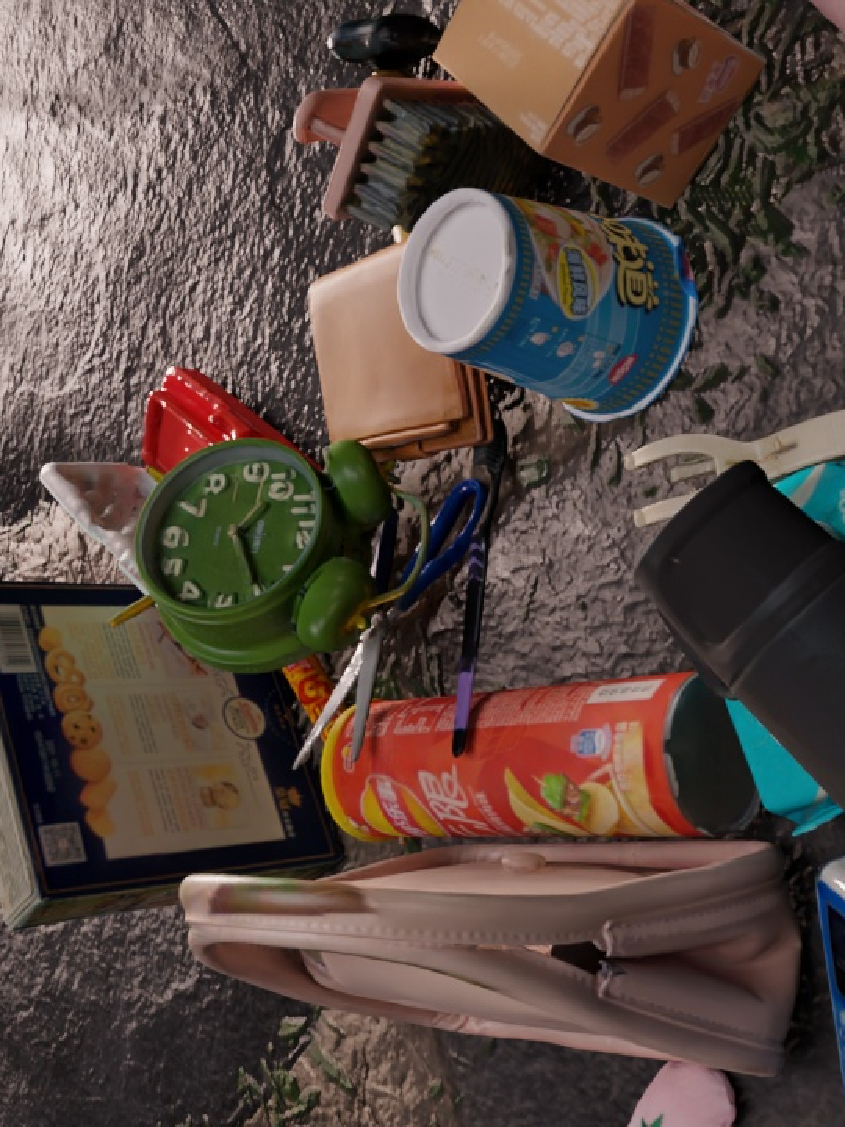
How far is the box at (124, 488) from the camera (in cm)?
83.1
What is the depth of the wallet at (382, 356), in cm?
73.2
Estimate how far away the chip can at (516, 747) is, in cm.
65.2
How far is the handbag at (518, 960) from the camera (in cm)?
56.0
